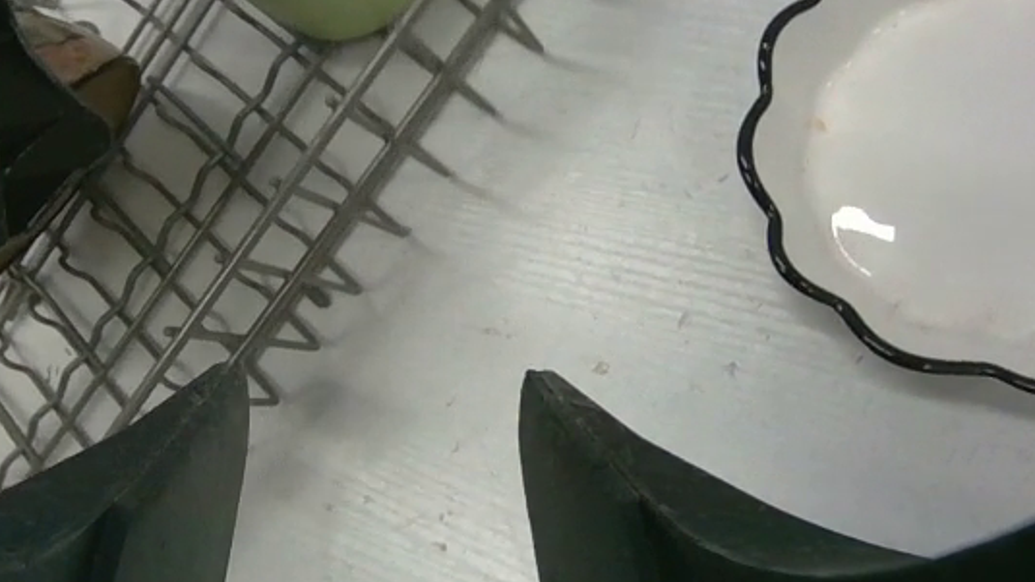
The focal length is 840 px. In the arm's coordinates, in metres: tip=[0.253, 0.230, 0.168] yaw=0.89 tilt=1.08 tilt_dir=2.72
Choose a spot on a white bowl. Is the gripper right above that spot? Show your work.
White bowl: at (981, 132)
Going straight down, the gripper lands at: (596, 398)
Offset right in the image ~ 0.121 m
Offset up in the image ~ 0.078 m
Image right, in the arm's axes = (cos(yaw), sin(yaw)) = (cos(0.89), sin(0.89)) = (0.629, 0.777)
Image up, in the arm's axes = (-sin(yaw), cos(yaw)) = (-0.777, 0.629)
Move = offset right * image right + offset up * image up = 0.121 * (0.629, 0.777) + 0.078 * (-0.777, 0.629) = (0.016, 0.143) m
New position = tip + move = (0.253, 0.230) + (0.016, 0.143) = (0.269, 0.373) m
Length of the move = sqrt(0.016**2 + 0.143**2) = 0.144 m
Lined up (within 0.02 m)? 0.144 >= 0.02, so no
